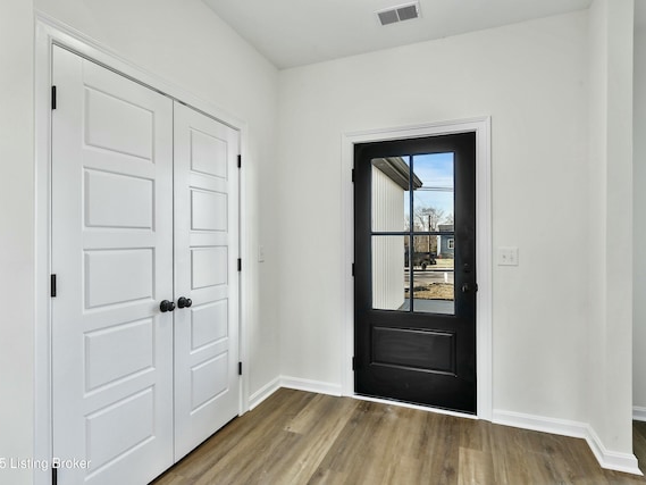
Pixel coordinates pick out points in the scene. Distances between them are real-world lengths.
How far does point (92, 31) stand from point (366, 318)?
2.48m

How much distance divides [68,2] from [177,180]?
2.91ft

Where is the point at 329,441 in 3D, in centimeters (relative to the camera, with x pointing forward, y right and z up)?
(228, 5, -127)

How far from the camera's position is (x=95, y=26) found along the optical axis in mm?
1614

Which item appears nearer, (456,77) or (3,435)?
(3,435)

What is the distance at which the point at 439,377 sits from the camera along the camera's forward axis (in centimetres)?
268

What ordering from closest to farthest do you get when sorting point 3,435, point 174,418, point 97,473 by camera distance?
point 3,435, point 97,473, point 174,418

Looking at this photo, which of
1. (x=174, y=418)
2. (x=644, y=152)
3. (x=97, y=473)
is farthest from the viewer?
(x=644, y=152)

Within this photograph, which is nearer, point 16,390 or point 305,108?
point 16,390

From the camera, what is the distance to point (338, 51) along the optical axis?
9.41 feet

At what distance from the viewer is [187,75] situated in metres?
2.16

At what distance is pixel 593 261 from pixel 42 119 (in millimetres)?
2977

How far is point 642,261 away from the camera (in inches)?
97.2

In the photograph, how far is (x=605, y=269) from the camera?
2.02m

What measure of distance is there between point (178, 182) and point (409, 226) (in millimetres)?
1688

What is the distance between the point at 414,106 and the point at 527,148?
2.82 ft

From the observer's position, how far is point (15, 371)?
4.32 ft

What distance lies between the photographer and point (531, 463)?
2012 mm

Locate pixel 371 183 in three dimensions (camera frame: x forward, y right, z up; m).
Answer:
(2.92, 0.40, 0.48)

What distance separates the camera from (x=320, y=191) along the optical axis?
3.05 metres

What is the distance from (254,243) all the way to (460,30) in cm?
218

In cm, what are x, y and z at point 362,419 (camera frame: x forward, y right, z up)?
(255, 29, -127)
